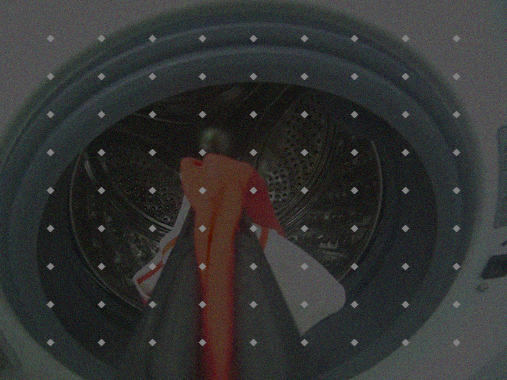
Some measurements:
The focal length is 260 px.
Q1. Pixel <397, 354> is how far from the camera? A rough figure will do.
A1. 10 in

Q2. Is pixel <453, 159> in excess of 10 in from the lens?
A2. no

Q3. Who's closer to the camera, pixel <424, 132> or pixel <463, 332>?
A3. pixel <424, 132>

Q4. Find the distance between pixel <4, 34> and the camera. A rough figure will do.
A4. 4 in

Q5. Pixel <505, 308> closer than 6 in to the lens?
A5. no

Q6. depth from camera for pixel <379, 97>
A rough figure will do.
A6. 6 in

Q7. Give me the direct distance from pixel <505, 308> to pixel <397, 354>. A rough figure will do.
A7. 4 in

